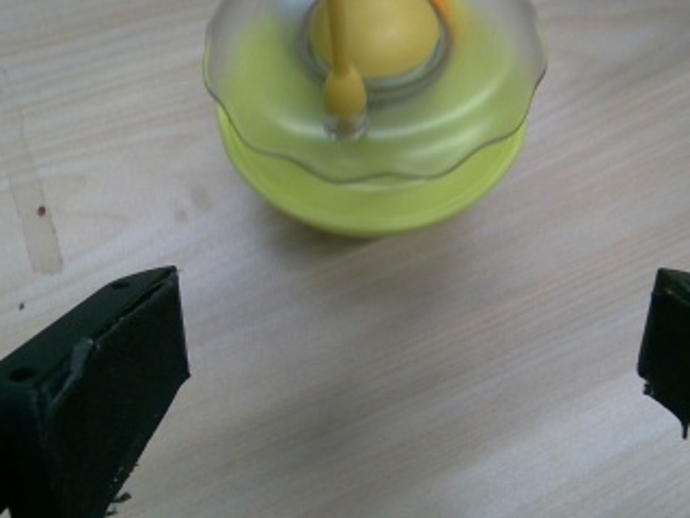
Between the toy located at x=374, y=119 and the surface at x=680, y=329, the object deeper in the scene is the toy located at x=374, y=119.
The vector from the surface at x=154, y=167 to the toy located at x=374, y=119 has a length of 9.5 centimetres.
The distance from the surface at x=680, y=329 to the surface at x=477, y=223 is 8.8 centimetres.
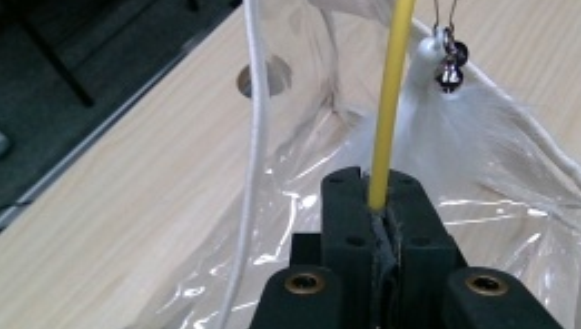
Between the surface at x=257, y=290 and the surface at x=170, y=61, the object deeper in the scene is the surface at x=170, y=61.
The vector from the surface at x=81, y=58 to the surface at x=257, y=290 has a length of 132.5 centimetres.
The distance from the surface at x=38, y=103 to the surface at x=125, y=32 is 32.1 centimetres.
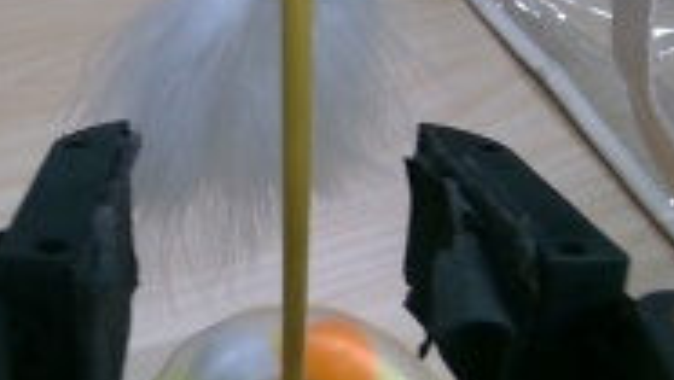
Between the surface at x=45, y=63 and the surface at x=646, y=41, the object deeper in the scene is the surface at x=45, y=63.
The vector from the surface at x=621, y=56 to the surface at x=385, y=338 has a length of 11.6 centimetres.
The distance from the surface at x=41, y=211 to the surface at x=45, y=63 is 26.9 centimetres.
